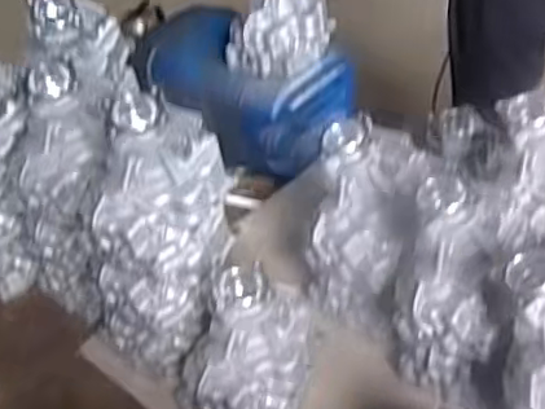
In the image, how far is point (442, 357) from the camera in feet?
3.835

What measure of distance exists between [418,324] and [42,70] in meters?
0.691

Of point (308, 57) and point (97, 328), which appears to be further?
point (308, 57)

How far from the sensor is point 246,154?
1.651 meters

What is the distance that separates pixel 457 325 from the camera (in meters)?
1.098

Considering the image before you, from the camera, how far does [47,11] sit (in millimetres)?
1400

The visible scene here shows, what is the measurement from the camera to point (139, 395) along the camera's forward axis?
51.18 inches

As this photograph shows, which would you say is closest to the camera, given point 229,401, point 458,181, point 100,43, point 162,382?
point 458,181

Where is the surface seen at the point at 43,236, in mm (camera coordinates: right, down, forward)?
(-396, 55, 1337)

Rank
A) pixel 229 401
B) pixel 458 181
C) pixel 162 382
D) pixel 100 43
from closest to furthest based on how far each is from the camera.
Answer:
pixel 458 181
pixel 229 401
pixel 162 382
pixel 100 43

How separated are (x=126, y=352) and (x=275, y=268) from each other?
1.160ft

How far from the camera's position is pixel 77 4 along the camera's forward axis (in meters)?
1.430

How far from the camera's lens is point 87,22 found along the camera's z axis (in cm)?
145.6

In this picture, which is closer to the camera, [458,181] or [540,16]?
[458,181]

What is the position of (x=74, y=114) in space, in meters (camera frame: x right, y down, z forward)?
(-0.309, -0.140, 1.209)

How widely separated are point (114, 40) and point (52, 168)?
0.382 meters

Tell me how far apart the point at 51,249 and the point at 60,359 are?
0.191m

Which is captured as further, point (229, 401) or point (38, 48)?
point (38, 48)

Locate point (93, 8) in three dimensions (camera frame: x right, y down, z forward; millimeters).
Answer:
(-337, -370, 1463)

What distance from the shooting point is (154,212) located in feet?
3.686

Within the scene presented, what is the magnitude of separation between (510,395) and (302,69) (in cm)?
80.8

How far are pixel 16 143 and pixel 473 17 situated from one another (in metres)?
0.915

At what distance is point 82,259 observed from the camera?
1.334 metres
